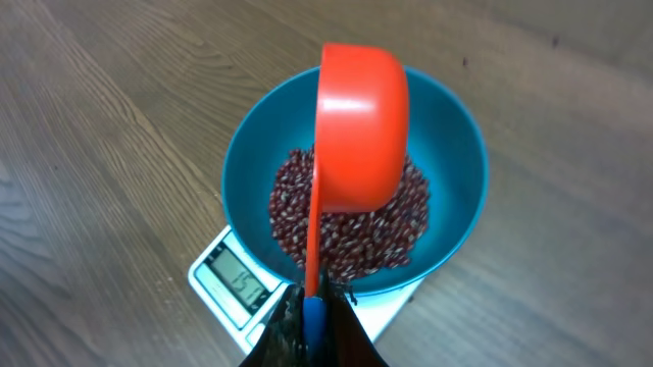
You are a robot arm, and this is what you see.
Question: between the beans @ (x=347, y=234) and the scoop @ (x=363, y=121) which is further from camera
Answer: the beans

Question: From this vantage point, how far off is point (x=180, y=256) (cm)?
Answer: 31.1 cm

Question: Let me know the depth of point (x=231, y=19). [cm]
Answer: 45.7 cm

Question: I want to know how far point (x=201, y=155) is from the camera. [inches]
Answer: 14.2 in

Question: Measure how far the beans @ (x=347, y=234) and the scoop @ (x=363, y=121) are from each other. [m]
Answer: 0.148 m

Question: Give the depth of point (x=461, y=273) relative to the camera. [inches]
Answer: 10.5 in

